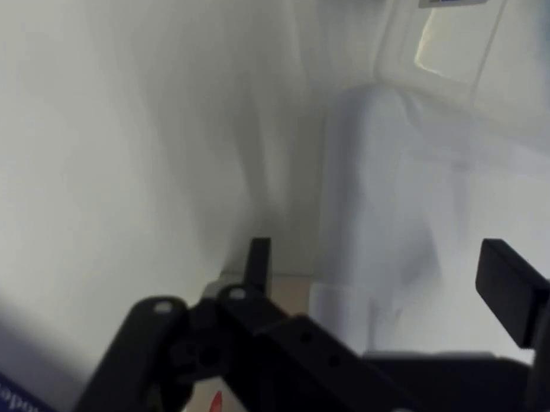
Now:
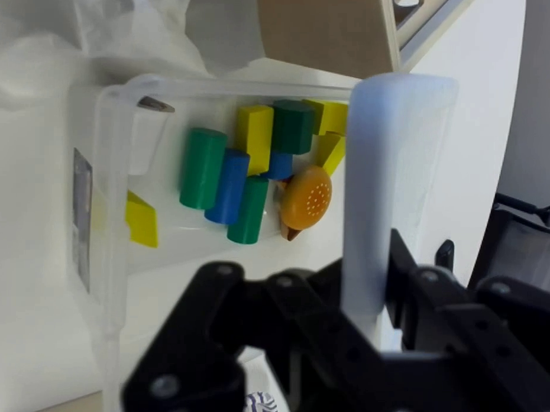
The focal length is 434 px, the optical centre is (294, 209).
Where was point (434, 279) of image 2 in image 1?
on the gripper
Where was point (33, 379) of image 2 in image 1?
[303, 228]
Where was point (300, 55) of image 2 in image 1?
out of view
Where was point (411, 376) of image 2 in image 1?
on the gripper
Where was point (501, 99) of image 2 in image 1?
out of view
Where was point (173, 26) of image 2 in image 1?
out of view
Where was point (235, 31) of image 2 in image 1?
out of view
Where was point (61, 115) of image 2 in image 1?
out of view
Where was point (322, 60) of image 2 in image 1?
out of view
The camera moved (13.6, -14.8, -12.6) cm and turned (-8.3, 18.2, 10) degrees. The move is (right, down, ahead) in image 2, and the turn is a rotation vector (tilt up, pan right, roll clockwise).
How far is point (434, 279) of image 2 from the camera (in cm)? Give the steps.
Match in image 1: it moves with the camera, so can't triangulate
Depth by eye ≈ 12.5 cm
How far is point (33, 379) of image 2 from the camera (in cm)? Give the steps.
Match in image 1: (303, 228)
Lens distortion: small
Without the rotation = (303, 228) rotated by (8.3, -18.2, -10) degrees = (159, 175)
Parallax in y = 175 - 379 = -204 px
Pixels from centre = 175 - 209 = -34 px
Depth = (focal length * move down - pixels from centre * move ahead) / parallax = (434 * (-14.8) - (-34) * (-12.6)) / (-204) = (-6423.2 - 428.4) / (-204) = -6851.6 / (-204) = 33.6 cm
